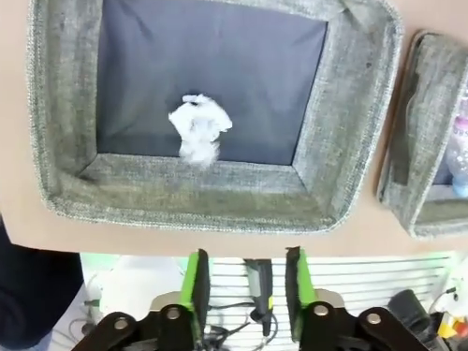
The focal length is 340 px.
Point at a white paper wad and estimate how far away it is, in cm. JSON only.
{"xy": [200, 127], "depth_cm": 30.4}
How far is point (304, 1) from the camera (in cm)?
27.4
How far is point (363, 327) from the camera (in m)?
0.10
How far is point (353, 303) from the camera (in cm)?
73.2
